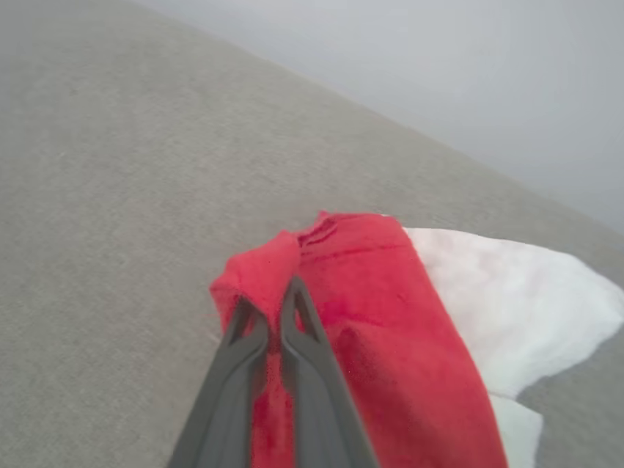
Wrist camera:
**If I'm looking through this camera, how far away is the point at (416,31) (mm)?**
~384 mm.

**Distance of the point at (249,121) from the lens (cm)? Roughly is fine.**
~31 cm.

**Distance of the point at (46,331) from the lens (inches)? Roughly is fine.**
~8 in.

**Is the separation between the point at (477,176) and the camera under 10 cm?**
Nope.

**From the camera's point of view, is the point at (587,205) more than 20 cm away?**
Yep.

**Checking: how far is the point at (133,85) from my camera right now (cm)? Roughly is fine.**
~31 cm.

